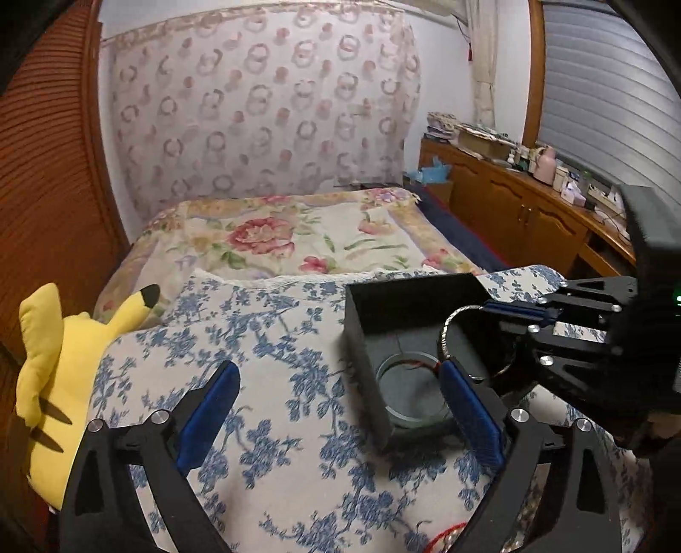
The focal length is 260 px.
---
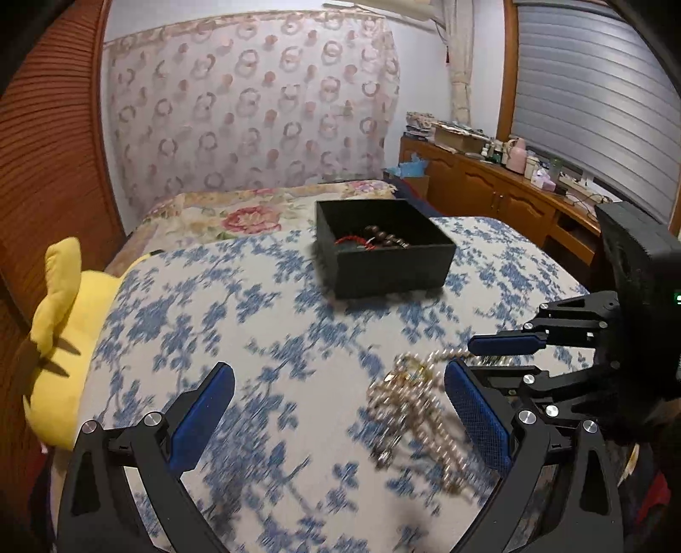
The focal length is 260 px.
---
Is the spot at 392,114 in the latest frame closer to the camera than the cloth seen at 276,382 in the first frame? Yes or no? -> No
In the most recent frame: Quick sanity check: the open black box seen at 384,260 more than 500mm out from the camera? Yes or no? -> No
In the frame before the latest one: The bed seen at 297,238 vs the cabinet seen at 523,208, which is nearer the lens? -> The bed
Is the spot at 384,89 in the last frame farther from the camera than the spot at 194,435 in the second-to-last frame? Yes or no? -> Yes
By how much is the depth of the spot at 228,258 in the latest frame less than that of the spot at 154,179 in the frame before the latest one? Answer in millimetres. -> 1132mm
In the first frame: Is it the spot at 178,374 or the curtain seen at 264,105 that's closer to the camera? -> The spot at 178,374
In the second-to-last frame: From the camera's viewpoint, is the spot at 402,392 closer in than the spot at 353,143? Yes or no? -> Yes
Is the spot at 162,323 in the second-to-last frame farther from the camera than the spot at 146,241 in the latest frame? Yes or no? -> No
